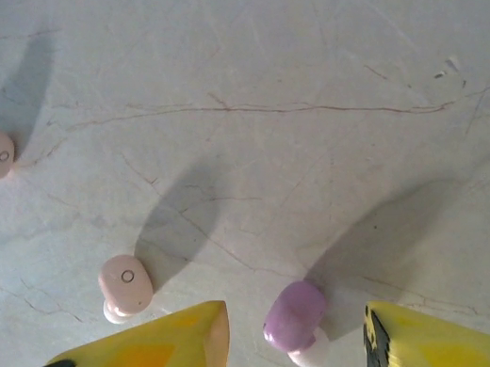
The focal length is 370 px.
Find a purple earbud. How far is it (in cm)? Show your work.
Position in the image: (296, 315)
Opposite edges: (284, 351), (324, 298)
Apparent span = sqrt((324 - 284)**2 + (351 - 298)**2) = 66 px
Actual span ~ 1.9 cm
Distance = focal length * actual span / apparent span = 370 * 1.9 / 66 = 10.7 cm
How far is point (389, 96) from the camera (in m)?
0.095
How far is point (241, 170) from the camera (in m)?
0.114
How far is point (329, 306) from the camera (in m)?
0.113
